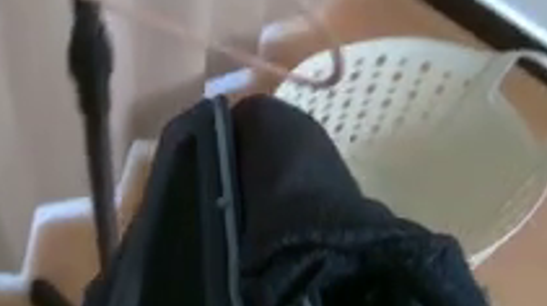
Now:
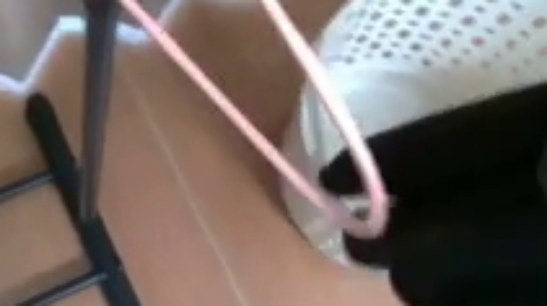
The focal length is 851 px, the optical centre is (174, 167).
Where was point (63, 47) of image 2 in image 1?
[46, 232]
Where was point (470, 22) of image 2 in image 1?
[375, 91]
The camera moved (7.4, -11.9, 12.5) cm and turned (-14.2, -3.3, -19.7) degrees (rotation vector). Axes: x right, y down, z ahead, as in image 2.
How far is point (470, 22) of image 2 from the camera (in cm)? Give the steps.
In image 1: (375, 91)
Lens distortion: small
Without the rotation = (375, 91) rotated by (14.2, 3.3, 19.7) degrees = (489, -42)
Shift in y = -42 − 22 = -64 px
Pixels from centre = -42 − 167 = -209 px
Depth = (focal length × move down − pixels from centre × move ahead) / shift = (851 × (-11.9) − (-209) × 12.5) / (-64) = (-10126.9 − (-2612.5)) / (-64) = -7514.4 / (-64) = 117.4 cm
